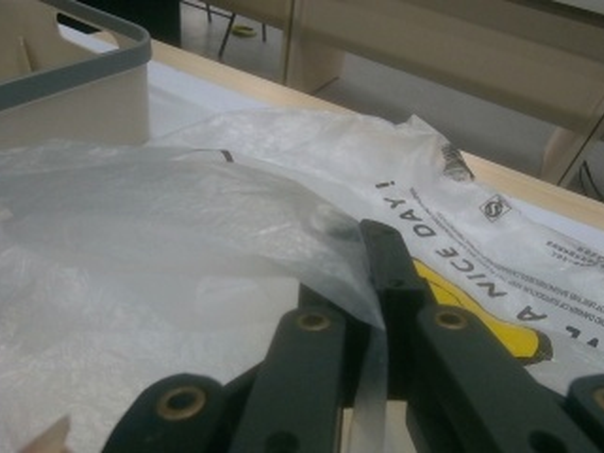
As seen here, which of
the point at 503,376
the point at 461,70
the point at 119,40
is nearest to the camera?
the point at 503,376

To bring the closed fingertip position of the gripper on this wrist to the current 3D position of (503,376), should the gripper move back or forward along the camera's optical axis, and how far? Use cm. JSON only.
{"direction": "back", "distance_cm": 5.7}

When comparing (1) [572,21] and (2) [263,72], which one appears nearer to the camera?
(1) [572,21]

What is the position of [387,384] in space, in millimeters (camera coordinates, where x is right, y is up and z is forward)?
(16, -29, 75)

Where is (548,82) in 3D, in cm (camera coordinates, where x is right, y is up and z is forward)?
(81.9, 48.0, 131.7)

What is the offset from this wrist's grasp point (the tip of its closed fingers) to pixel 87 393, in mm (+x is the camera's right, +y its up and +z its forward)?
(-117, -74, 89)

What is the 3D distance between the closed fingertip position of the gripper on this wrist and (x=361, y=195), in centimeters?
19.1

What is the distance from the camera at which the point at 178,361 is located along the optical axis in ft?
0.715

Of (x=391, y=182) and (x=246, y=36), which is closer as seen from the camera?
(x=391, y=182)

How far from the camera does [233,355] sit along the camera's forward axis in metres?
0.223

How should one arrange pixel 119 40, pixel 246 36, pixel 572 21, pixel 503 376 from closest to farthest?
pixel 503 376 < pixel 119 40 < pixel 572 21 < pixel 246 36

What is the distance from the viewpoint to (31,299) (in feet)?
0.755

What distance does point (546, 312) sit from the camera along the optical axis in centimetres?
22.9

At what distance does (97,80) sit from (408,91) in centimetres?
217.7

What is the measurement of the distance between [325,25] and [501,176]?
1379 mm

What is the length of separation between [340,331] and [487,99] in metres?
1.605

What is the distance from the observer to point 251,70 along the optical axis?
2.115 m

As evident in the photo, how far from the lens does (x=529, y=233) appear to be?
271mm

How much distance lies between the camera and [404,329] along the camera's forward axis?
0.250 feet

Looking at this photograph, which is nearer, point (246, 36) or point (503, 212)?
point (503, 212)

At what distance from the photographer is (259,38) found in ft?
8.073

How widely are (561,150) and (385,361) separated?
180.4cm

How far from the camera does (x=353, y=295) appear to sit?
3.11 inches

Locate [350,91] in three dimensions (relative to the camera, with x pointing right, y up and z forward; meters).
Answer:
(0.254, 0.704, 2.130)

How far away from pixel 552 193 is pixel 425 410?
0.441 meters

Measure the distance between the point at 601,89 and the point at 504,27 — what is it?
364 mm

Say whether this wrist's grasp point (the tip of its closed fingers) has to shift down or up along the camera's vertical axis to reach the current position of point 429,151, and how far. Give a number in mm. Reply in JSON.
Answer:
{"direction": "up", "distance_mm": 62}
